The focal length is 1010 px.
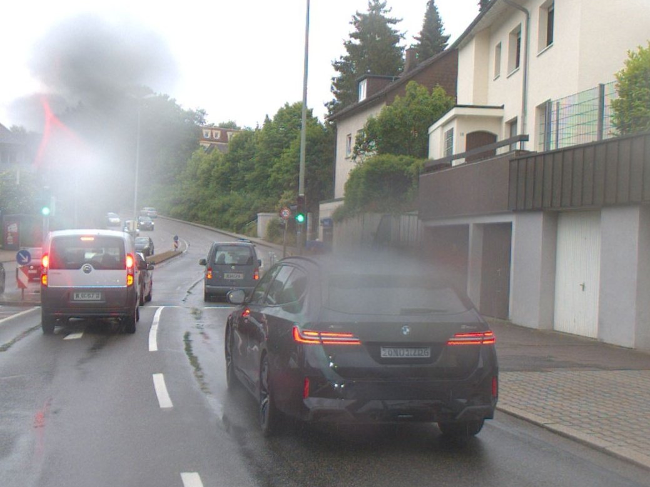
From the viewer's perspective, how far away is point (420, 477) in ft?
24.1

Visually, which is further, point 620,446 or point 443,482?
point 620,446

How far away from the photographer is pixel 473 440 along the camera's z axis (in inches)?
311

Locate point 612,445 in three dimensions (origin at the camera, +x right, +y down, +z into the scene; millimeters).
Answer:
(2255, 1519, 8135)

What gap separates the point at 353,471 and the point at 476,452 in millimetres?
925

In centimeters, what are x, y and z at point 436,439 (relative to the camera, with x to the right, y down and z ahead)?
(82, 137, 750)

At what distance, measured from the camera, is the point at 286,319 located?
7.42 m

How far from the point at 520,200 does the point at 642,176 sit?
5.05m

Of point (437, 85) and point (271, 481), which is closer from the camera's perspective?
point (271, 481)

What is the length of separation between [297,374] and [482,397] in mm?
1419

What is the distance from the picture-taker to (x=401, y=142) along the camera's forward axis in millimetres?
41033

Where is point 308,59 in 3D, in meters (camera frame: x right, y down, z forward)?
(-0.51, -5.51, 31.79)

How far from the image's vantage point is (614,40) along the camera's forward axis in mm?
25355

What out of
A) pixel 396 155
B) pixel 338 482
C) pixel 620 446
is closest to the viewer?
pixel 338 482

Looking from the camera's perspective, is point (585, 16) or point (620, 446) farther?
point (585, 16)

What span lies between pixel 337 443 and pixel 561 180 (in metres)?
13.6

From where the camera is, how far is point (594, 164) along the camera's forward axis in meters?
18.6

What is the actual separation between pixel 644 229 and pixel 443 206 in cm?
1102

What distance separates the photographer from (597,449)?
26.6 feet

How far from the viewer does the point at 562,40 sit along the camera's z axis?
88.8 ft

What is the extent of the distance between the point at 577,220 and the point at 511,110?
41.9 ft

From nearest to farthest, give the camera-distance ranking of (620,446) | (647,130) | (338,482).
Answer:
(338,482), (620,446), (647,130)

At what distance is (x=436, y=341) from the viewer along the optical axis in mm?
7513
